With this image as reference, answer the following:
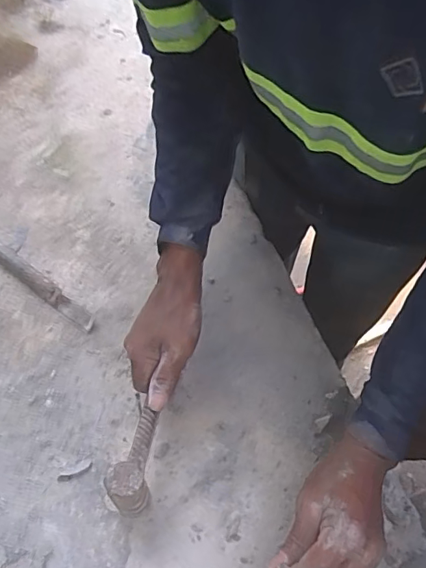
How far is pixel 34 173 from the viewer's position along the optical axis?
68.8 centimetres

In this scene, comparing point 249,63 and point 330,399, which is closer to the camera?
point 249,63

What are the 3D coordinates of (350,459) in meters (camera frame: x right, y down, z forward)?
(0.118, 0.151, 0.382)

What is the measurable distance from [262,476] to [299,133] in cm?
33.4

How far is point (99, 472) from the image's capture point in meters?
0.479

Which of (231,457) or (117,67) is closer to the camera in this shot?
(231,457)

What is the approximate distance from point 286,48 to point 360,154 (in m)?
0.096

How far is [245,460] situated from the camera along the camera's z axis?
0.494 meters

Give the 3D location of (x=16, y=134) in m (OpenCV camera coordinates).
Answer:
(-0.284, -0.208, 0.722)

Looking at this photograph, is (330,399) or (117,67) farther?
(117,67)

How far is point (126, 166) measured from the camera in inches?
27.63

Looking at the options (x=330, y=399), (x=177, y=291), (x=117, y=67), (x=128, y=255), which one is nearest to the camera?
(x=177, y=291)

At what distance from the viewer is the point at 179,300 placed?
45.8 centimetres

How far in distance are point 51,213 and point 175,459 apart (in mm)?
373

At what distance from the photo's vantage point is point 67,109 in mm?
747

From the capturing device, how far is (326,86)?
0.329 meters

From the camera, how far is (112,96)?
2.492 ft

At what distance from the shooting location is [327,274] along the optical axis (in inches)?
28.88

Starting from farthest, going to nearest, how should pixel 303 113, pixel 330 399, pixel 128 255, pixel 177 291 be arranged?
pixel 128 255
pixel 330 399
pixel 177 291
pixel 303 113

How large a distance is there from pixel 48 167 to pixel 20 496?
1.462 feet

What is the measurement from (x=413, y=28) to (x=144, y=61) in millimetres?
604

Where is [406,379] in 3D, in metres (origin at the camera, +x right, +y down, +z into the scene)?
(0.167, 0.085, 0.397)
